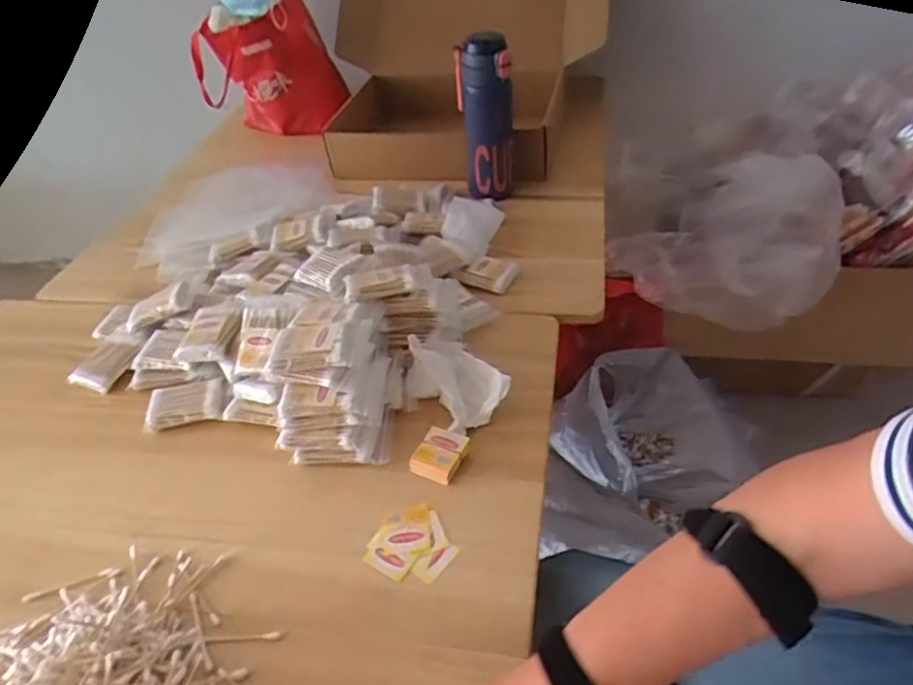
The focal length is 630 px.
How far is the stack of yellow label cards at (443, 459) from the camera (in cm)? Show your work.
Edges: (451, 431), (425, 478)
True span ≈ 5.0 cm
Apparent span = √((451 − 425)² + (478 − 431)²) = 54 px
Depth = focal length × true span ÷ apparent span = 630 × 5.0 ÷ 54 = 58.3 cm
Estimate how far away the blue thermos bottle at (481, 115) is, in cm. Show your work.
Edges: (481, 31), (491, 198)
True span ≈ 24.4 cm
Apparent span = √((491 − 481)² + (198 − 31)²) = 167 px
Depth = focal length × true span ÷ apparent span = 630 × 24.4 ÷ 167 = 92.0 cm
